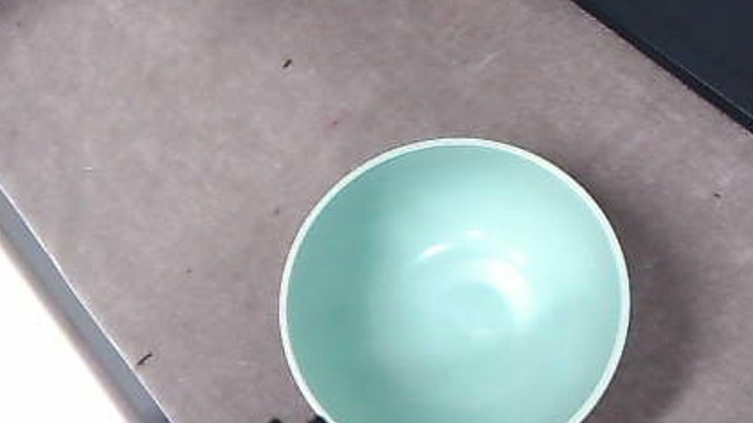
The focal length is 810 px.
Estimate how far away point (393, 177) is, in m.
0.306
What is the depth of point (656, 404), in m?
0.299
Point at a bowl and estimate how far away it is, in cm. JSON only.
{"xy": [456, 305], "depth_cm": 32.8}
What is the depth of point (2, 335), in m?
0.393
